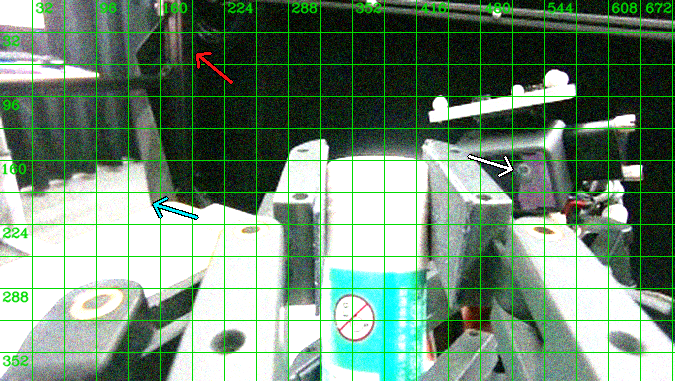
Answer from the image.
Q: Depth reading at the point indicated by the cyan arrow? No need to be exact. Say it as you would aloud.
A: One hundred forty-six centimetres.
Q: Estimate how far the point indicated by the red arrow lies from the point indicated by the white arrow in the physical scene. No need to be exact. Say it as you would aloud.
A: One hundred twenty-seven centimetres.
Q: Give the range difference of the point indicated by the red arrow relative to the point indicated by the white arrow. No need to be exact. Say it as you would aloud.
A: One hundred eight centimetres.
